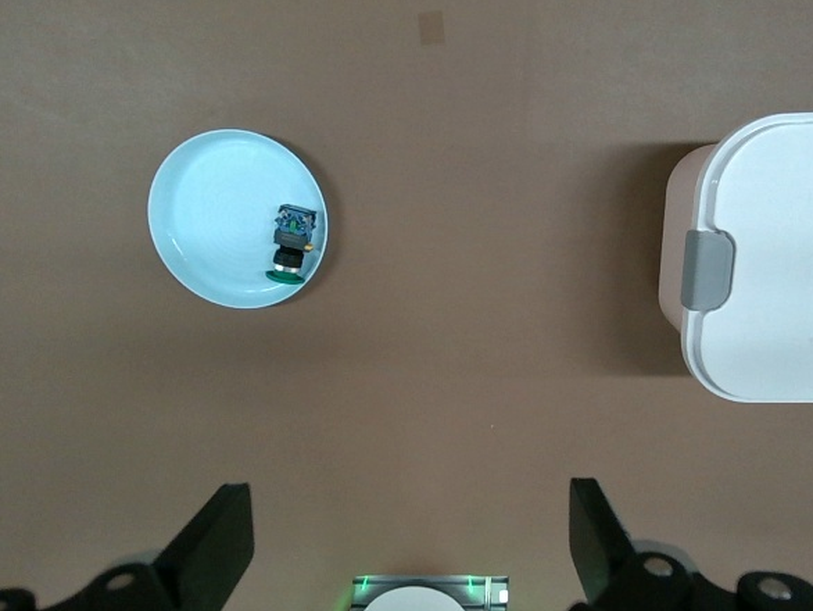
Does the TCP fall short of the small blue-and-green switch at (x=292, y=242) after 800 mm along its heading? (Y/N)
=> N
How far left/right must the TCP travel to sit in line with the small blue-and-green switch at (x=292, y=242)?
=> left: 5.8 in
